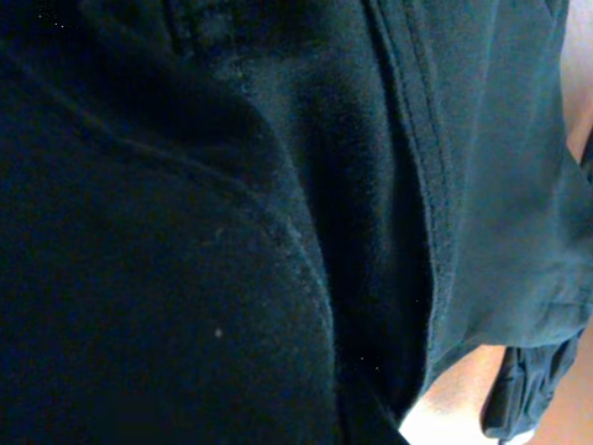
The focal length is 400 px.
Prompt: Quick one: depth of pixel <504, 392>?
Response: Roughly 0.539m.

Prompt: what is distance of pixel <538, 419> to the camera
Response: 0.716m, roughly.

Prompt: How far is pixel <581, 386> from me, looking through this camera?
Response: 0.794m from the camera.

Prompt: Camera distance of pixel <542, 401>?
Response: Roughly 0.702m.

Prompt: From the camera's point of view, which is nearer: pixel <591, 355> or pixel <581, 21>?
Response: That would be pixel <581, 21>.

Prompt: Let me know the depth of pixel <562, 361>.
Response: Somewhere near 0.666m.

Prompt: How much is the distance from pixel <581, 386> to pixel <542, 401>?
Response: Best guess: 0.169m.

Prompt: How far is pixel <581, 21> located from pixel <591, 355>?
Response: 0.703m

